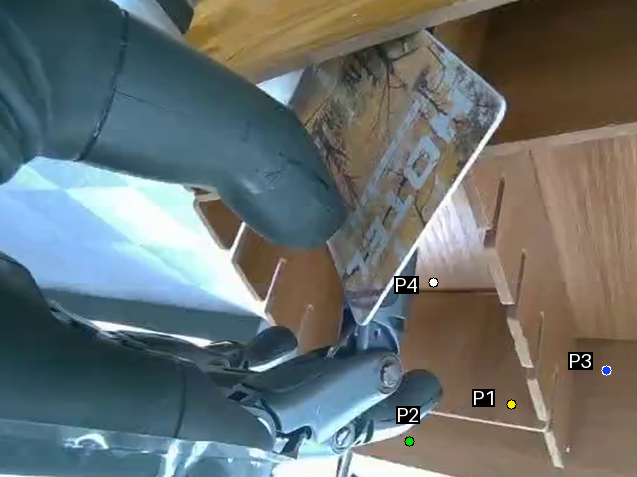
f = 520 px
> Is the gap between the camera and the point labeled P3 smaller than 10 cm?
No.
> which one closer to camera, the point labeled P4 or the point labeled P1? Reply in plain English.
Pretty sure it's the point labeled P1.
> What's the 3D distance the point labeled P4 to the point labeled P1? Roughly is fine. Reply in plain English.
I'd say 7 cm.
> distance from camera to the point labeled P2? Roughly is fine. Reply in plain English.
Close to 24 cm.
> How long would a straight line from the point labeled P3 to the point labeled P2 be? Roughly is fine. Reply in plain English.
My estimate is 9 cm.
